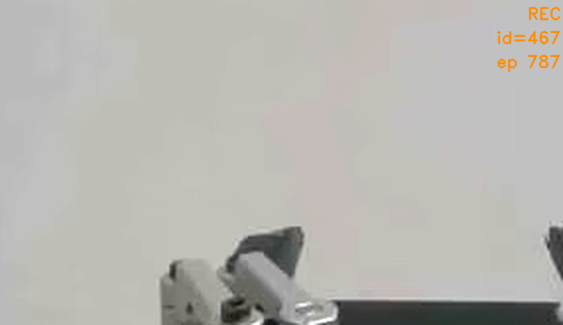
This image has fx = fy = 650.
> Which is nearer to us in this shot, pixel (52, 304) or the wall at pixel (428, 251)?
the wall at pixel (428, 251)
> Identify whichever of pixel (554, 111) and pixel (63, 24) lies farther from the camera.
pixel (63, 24)
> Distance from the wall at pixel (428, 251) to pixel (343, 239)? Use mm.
approx. 56 millimetres
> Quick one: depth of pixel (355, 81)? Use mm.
approx. 430 millimetres
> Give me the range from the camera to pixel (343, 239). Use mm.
approx. 435 millimetres
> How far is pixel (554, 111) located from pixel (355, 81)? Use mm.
approx. 133 millimetres
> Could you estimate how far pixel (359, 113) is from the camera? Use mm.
approx. 430 millimetres
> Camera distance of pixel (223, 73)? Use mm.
approx. 458 millimetres
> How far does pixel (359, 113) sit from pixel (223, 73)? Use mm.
approx. 100 millimetres
